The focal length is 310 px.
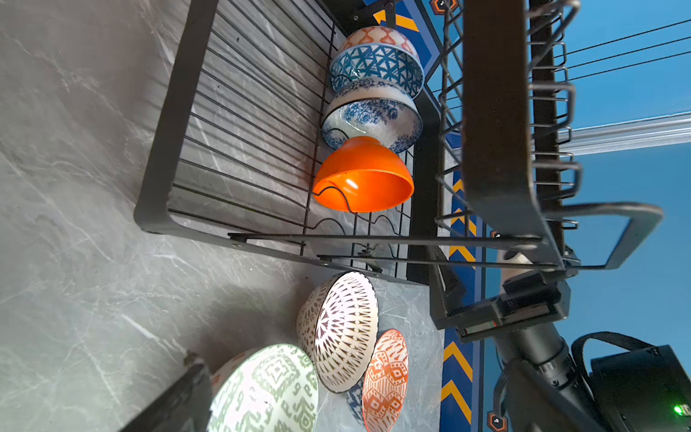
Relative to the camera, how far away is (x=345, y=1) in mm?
349

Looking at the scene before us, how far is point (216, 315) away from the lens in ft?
0.899

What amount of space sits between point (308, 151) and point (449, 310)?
0.229 m

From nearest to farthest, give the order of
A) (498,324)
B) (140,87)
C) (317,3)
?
1. (140,87)
2. (498,324)
3. (317,3)

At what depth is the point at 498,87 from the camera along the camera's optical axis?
0.273 ft

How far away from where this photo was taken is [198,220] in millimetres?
262

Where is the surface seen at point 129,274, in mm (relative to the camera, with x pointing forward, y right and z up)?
(224, -150, -38)

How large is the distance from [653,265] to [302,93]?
2.437 feet

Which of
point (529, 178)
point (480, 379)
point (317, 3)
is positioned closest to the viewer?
point (529, 178)

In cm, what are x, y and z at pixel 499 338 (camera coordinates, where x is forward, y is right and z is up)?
(28.1, 14.4, -10.6)

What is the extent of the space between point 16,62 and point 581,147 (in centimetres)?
91.3

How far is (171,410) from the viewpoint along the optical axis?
77 millimetres

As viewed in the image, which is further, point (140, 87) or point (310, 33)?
point (310, 33)

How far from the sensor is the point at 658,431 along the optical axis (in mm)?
218

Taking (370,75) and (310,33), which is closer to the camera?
(370,75)

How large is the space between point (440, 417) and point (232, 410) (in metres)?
0.632

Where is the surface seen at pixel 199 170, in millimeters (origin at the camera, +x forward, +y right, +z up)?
(263, -122, 36)

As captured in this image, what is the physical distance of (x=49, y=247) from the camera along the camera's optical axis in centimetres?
19.3

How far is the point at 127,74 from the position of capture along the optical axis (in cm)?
22.4

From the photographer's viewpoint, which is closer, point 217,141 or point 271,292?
point 217,141

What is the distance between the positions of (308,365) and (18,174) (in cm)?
23.5

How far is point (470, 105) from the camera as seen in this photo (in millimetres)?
86

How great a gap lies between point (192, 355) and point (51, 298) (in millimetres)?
101
